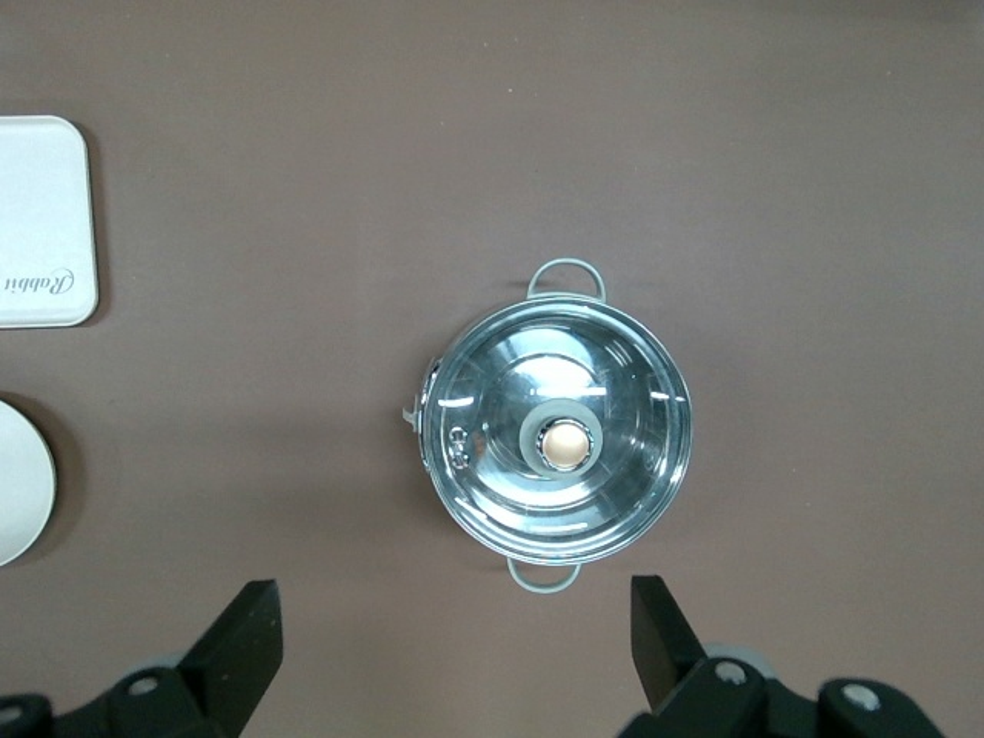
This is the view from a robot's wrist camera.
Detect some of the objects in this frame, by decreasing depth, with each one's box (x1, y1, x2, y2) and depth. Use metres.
- white round plate: [0, 401, 55, 566]; 0.649 m
- white rectangular box: [0, 115, 98, 327]; 0.635 m
- pot with glass lid: [404, 258, 692, 593]; 0.481 m

